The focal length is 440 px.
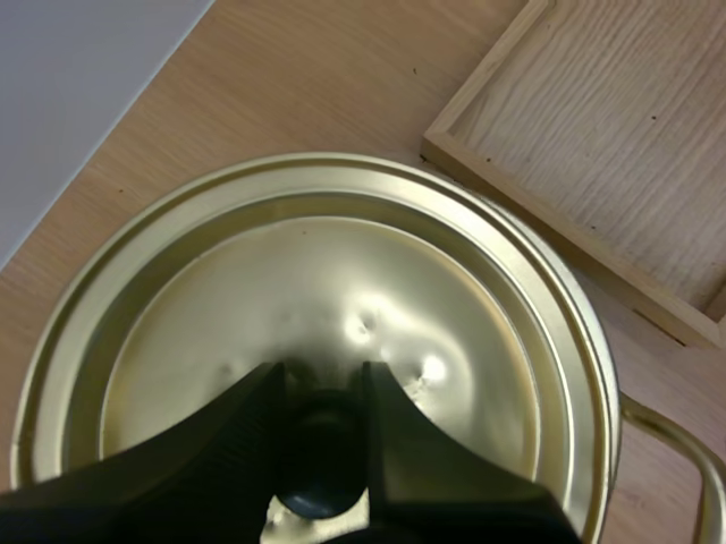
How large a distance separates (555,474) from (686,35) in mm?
220

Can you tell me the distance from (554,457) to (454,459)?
0.083m

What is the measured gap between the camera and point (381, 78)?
0.237 m

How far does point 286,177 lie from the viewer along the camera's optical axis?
0.460 ft

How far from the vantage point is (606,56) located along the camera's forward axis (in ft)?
0.719

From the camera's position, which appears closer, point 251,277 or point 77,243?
point 251,277

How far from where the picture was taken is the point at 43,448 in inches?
5.06

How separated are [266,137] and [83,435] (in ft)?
0.538

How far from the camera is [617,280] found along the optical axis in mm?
198

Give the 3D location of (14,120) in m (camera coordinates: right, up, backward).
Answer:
(-0.199, 0.081, -0.247)

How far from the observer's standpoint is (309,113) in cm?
23.9

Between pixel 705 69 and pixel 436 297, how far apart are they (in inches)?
7.53

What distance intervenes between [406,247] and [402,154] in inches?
3.97

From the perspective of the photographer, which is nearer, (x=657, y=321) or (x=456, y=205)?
(x=456, y=205)

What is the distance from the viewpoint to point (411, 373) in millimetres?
142

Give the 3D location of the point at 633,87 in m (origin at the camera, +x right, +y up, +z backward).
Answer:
(0.131, 0.088, -0.217)

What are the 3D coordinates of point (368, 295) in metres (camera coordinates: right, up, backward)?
(0.000, -0.010, -0.145)

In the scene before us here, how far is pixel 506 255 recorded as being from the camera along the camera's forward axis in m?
0.139

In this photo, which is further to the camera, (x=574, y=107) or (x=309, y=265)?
(x=574, y=107)

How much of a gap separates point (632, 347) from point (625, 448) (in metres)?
0.048

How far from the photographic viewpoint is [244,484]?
0.096m
